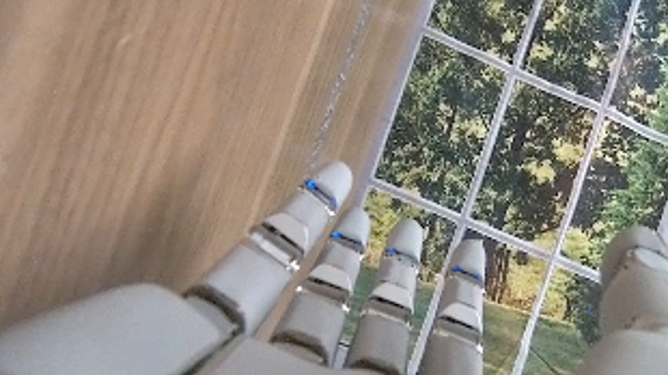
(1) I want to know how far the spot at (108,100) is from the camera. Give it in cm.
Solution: 15.2 cm
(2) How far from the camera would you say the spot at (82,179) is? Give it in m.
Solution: 0.151 m
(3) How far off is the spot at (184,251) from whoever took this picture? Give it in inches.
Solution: 8.8 in
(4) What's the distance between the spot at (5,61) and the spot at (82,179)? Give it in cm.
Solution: 3.9 cm
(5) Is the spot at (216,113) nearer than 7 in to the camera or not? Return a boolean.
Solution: false
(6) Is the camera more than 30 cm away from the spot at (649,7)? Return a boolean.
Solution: true
